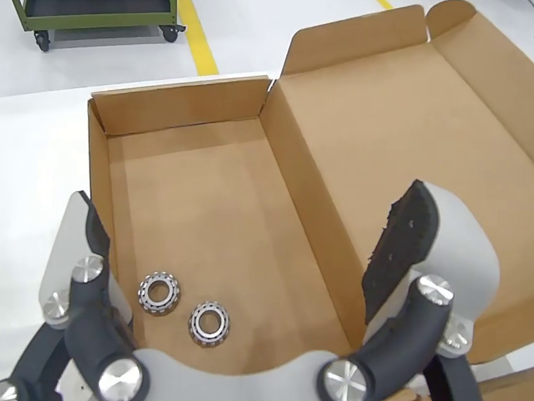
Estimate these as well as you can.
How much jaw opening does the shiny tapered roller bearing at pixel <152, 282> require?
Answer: I'd put it at 3.7 cm.
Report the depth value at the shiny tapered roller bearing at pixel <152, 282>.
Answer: Roughly 27.5 cm.
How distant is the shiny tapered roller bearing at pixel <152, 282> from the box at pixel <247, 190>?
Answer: Estimated: 14.1 cm.
